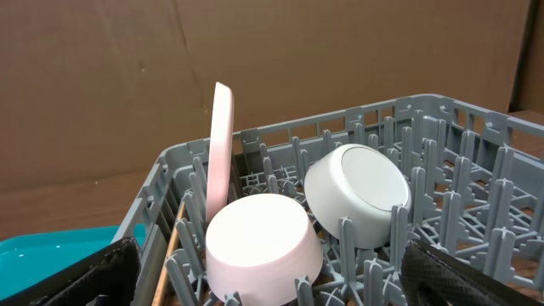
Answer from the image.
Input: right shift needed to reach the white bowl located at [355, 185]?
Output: yes
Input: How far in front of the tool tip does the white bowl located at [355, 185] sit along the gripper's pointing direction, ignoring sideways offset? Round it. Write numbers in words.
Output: sixteen centimetres
